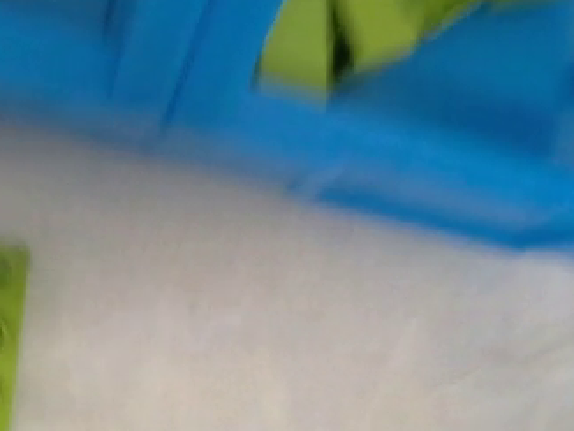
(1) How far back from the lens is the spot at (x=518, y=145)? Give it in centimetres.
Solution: approximately 24.5 cm
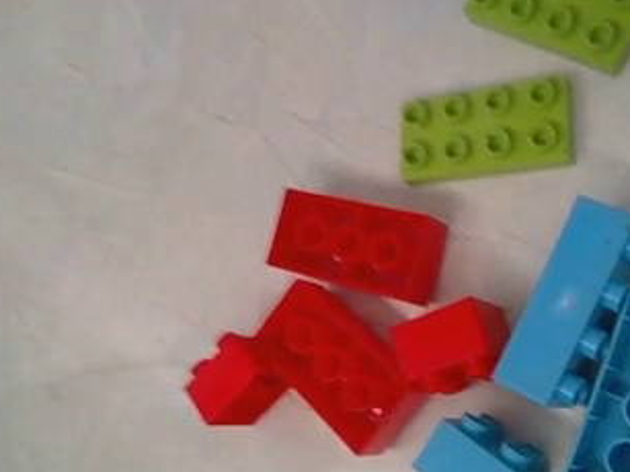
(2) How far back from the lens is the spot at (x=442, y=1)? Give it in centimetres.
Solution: approximately 32.4 cm
